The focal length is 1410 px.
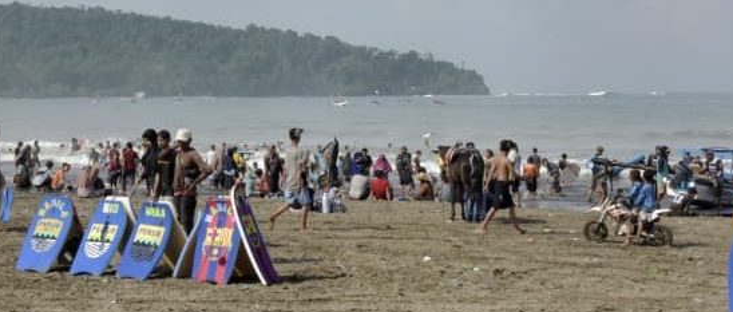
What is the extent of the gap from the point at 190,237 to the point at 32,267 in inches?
73.8

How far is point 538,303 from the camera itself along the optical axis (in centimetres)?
1313

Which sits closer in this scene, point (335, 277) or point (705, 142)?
point (335, 277)

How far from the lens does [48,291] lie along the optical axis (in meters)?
13.2

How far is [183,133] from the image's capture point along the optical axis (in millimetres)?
16764

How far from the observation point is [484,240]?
2025cm

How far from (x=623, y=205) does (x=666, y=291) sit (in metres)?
6.53

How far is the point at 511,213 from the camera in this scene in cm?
2267

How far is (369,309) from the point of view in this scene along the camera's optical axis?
12.5 m

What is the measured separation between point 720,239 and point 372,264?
6953mm

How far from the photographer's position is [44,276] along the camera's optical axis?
565 inches

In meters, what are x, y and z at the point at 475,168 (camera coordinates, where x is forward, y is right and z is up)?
(23.39, 1.75, -0.19)

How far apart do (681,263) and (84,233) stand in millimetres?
7190

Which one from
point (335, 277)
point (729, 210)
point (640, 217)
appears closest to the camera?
point (335, 277)

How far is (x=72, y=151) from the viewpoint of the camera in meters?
55.2

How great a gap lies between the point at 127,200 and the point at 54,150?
47661mm

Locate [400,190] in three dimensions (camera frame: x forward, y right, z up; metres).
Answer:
(34.65, 0.80, -0.84)

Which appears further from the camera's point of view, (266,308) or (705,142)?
(705,142)

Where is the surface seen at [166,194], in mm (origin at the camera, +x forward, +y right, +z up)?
(17966, -2559, -503)

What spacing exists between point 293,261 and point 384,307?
4015 millimetres

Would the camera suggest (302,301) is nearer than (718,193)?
Yes

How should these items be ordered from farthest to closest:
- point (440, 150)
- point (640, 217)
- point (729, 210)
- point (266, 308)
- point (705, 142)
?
point (705, 142) → point (440, 150) → point (729, 210) → point (640, 217) → point (266, 308)

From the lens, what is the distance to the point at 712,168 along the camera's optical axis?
3120 cm
